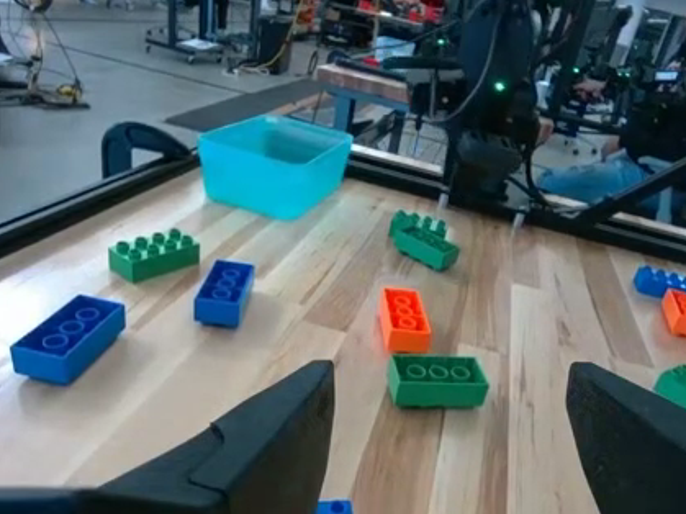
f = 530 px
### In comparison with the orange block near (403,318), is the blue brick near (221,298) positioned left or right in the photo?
left

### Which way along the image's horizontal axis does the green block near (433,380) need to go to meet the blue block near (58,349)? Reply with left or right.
left

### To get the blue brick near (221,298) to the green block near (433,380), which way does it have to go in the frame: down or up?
down

